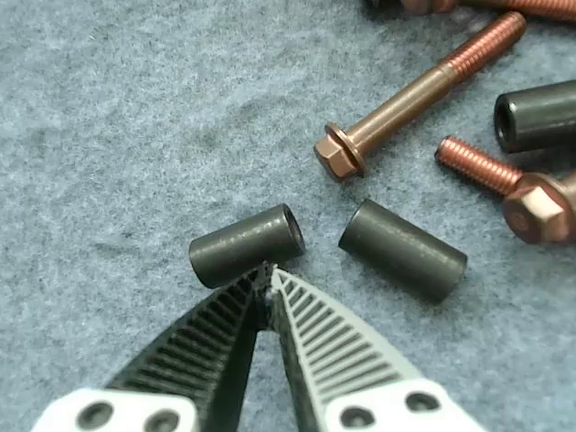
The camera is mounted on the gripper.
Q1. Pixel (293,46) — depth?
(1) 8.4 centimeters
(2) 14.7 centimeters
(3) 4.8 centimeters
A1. (2) 14.7 centimeters

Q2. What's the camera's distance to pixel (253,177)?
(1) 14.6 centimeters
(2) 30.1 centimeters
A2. (1) 14.6 centimeters

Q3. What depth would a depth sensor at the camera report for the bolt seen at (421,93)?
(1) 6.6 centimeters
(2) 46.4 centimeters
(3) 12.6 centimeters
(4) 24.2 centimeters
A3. (3) 12.6 centimeters

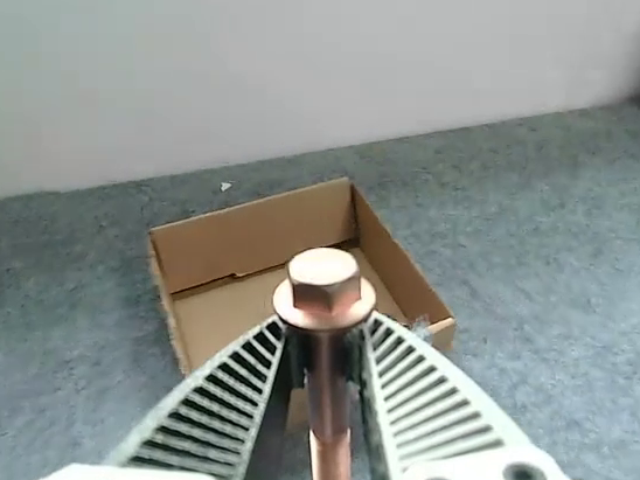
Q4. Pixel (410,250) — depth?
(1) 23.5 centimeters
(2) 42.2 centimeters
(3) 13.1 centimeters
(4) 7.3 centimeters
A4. (2) 42.2 centimeters

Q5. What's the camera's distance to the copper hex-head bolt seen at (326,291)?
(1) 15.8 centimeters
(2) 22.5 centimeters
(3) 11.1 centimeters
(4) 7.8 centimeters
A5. (3) 11.1 centimeters

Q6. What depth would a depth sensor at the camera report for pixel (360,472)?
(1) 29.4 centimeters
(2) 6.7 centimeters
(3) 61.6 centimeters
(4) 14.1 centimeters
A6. (1) 29.4 centimeters

